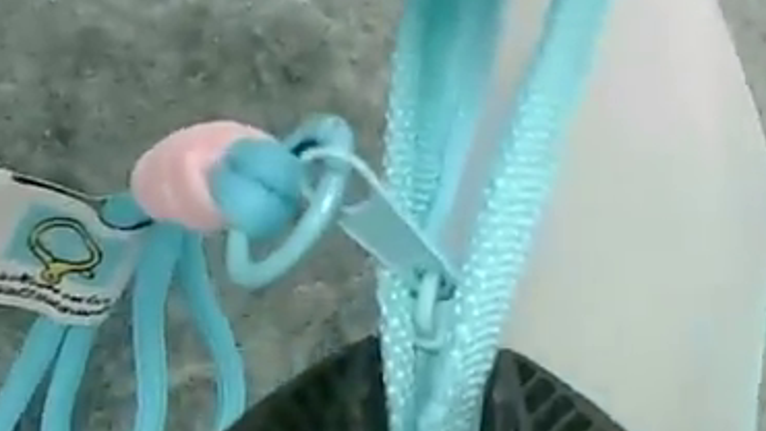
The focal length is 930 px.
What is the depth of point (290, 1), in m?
0.244
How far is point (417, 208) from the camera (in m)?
0.115
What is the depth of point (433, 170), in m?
0.118
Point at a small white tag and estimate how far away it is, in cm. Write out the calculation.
Location: (38, 249)
Opposite edges: (27, 310), (67, 190)
Span in the image = √((67 − 27)² + (310 − 190)²) = 126 px
Physical span ≈ 2.6 cm
Depth = focal length × physical span ÷ span in the image = 930 × 2.6 ÷ 126 = 19.2 cm
